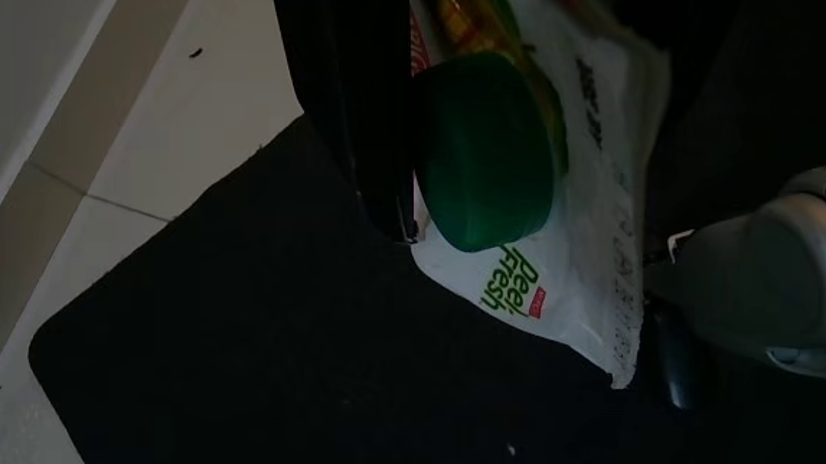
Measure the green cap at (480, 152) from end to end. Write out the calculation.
Physical span: about 2.5 cm
Edges: (454, 59), (506, 240)
Apparent span = sqrt((506 - 454)^2 + (240 - 59)^2) = 188 px
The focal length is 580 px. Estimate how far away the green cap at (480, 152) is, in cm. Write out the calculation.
Distance from the camera = focal length * physical span / apparent span = 580 * 2.5 / 188 = 7.7 cm
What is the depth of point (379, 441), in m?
0.583
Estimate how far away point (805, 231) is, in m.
0.246
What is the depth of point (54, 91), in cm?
75.7
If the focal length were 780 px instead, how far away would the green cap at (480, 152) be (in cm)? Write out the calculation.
Distance from the camera = focal length * physical span / apparent span = 780 * 2.5 / 188 = 10.4 cm
